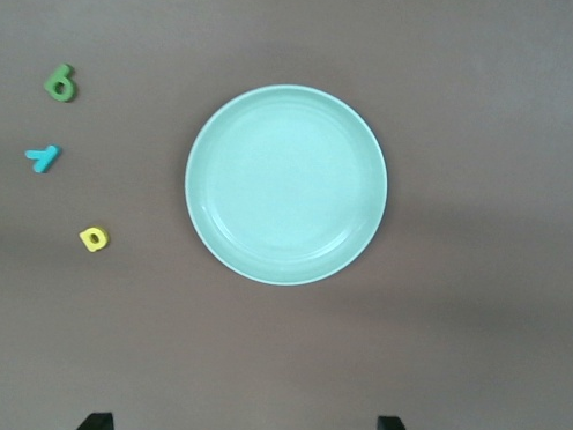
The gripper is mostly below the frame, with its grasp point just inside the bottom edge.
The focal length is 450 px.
Input: Looking at this frame, how far are the fingertips from the blue plate at 288,169?
Output: 32.8 centimetres
